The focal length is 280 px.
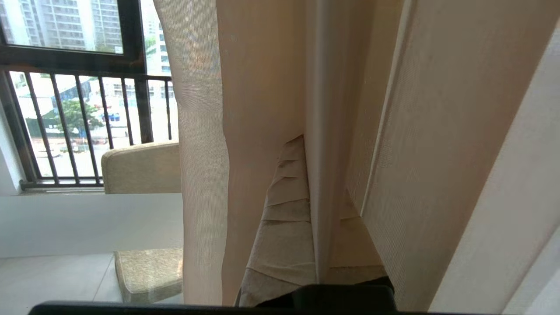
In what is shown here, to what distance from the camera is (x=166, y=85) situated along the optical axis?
181.0cm
